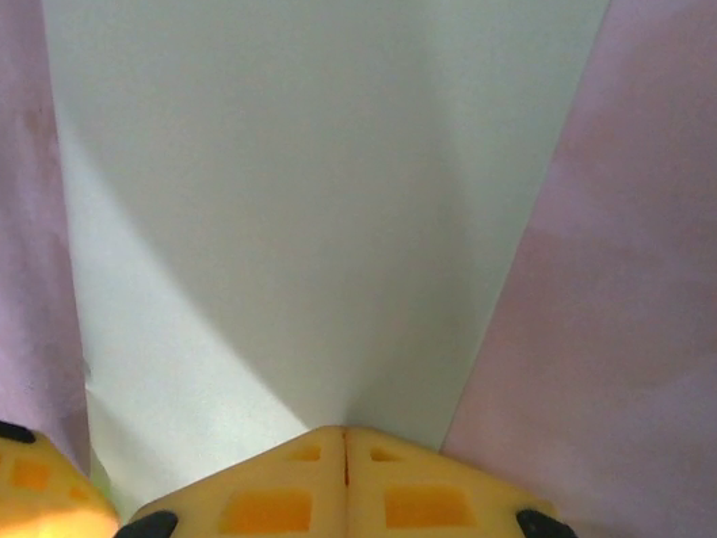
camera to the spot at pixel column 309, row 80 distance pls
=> about 81 mm
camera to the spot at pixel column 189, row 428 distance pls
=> about 129 mm
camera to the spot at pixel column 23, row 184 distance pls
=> about 158 mm
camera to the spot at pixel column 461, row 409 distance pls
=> about 79 mm
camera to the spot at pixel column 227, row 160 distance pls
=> about 97 mm
